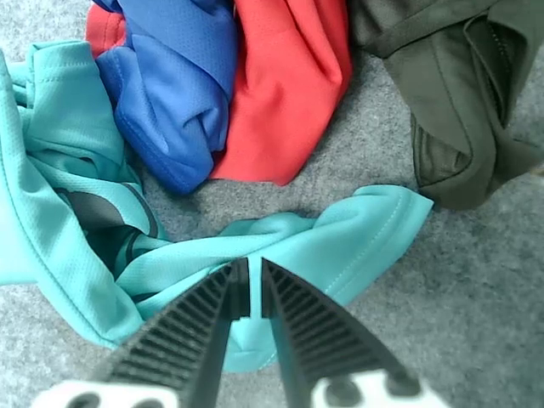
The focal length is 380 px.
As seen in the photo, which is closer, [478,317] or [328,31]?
[328,31]

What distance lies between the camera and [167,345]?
0.090 m

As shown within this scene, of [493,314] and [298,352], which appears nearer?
[298,352]

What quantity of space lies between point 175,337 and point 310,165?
0.144 metres

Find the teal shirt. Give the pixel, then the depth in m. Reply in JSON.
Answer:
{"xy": [340, 241], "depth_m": 0.171}

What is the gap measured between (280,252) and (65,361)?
6.10 inches

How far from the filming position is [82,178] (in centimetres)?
17.5

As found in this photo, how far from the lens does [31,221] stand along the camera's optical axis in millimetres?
149

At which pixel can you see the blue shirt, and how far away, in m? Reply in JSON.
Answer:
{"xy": [175, 93], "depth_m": 0.162}

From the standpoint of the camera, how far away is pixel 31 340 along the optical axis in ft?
0.760

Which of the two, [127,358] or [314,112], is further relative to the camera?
[314,112]

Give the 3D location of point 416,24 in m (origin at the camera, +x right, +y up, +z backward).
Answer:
(0.065, 0.080, -0.171)

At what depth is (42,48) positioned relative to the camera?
0.178 m

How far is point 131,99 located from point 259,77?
69 mm

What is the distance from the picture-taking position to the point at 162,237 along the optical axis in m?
0.197

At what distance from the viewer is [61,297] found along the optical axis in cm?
15.7

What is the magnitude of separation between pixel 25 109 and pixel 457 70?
190 mm

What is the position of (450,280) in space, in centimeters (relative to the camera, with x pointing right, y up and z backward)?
(9.3, -3.9, -19.9)

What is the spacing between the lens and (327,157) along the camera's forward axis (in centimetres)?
21.6
